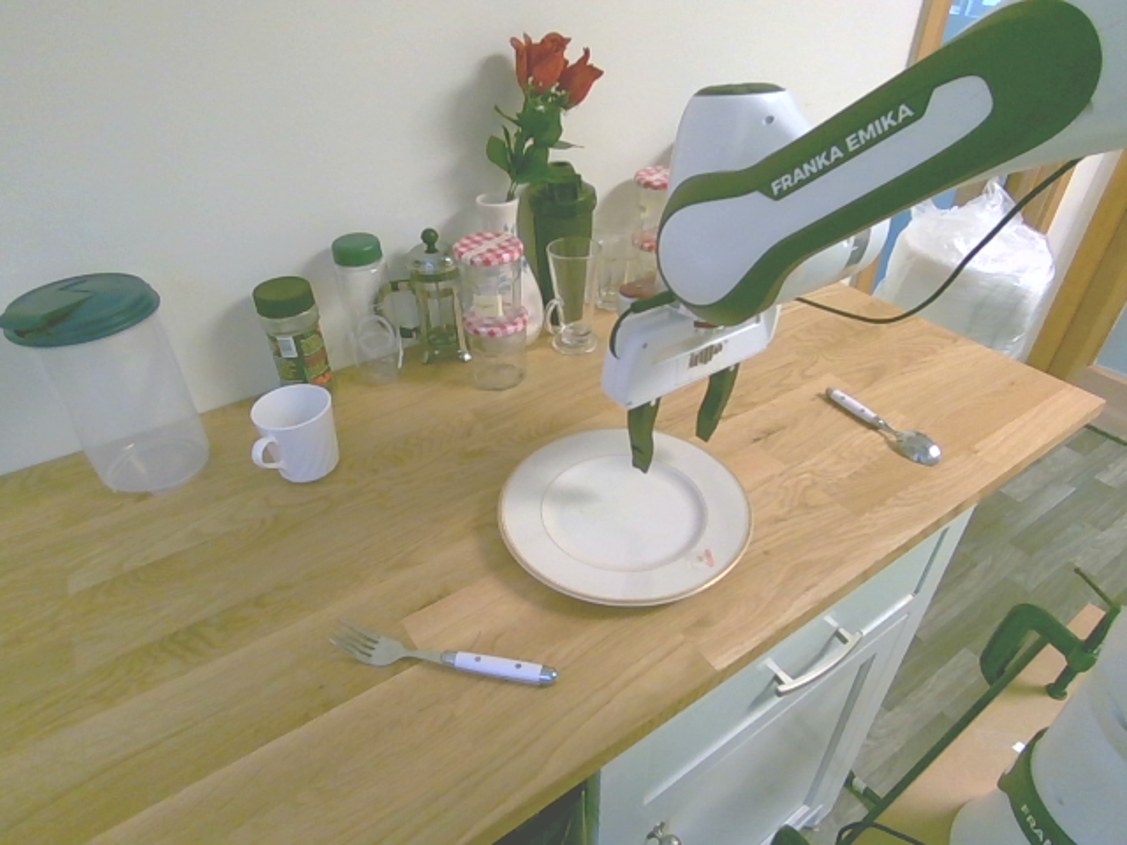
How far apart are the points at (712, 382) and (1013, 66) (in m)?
0.415
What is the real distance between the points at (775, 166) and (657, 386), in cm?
25.2
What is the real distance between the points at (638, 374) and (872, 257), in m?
0.197
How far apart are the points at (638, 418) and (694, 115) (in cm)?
26.4
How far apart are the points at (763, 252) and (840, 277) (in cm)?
10.6
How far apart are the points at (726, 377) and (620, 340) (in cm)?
16.2
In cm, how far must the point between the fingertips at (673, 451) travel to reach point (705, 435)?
4.1
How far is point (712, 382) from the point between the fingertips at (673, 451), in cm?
8.1
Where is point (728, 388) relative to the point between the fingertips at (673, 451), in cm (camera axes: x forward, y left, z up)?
-2.0, -5.2, 6.5
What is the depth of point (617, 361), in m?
0.580
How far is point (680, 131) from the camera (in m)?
0.523
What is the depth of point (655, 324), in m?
0.573
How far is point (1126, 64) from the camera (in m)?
0.286
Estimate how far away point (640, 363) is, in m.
0.577
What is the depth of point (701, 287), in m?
0.436
